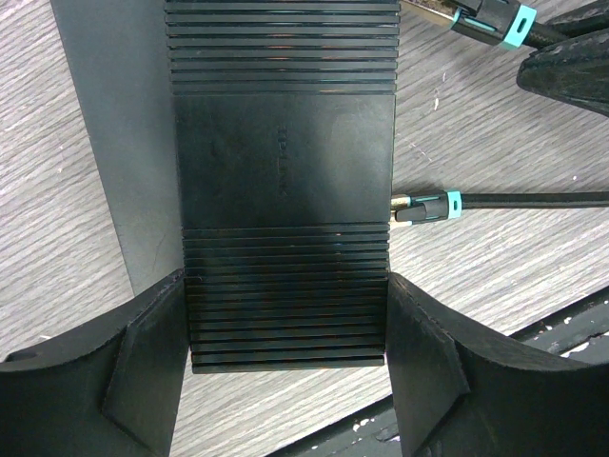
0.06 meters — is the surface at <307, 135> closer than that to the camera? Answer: No.
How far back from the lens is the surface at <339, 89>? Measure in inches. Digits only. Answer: 4.6
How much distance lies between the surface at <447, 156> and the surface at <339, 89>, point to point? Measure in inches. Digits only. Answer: 3.1
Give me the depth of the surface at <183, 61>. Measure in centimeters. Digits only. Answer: 11.3
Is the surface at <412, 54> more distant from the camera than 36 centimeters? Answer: No.
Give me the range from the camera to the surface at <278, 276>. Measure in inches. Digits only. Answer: 5.0
